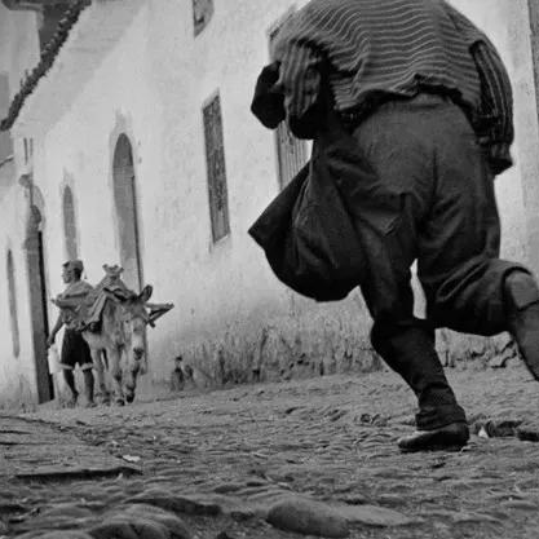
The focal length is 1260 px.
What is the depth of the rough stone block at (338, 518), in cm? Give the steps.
Opposite edges: (267, 508), (413, 523)
Physical size: about 29.7 cm
Size in the image = sqrt((413 - 267)^2 + (523 - 508)^2) = 147 px
Distance = focal length * physical size / size in the image = 1260 * 29.7 / 147 = 254.6 cm
